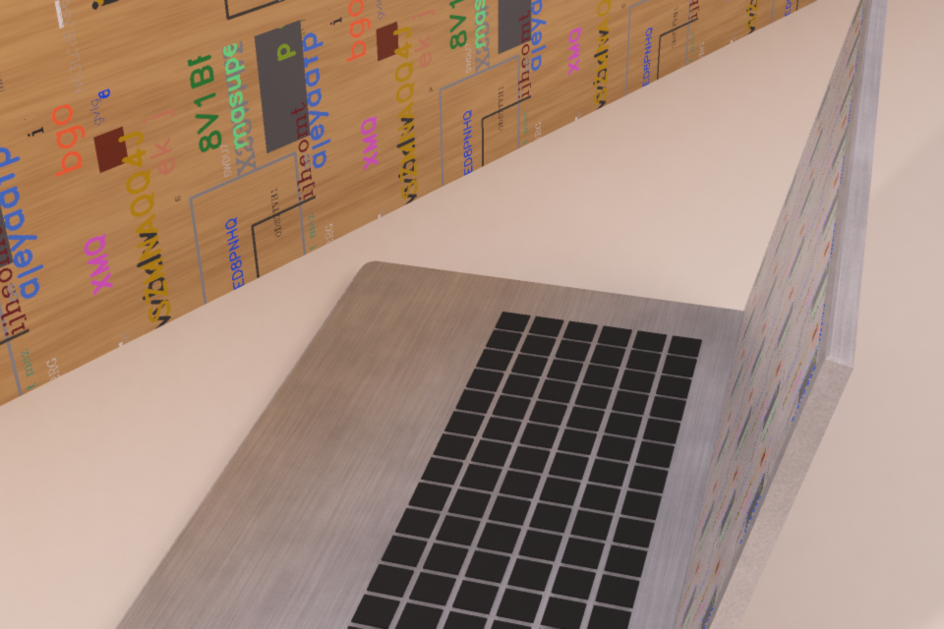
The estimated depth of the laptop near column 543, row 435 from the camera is 0.671 m.
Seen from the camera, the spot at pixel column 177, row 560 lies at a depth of 0.603 m.
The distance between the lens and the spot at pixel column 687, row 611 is 0.521 m.
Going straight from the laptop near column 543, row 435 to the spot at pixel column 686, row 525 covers 0.089 m.
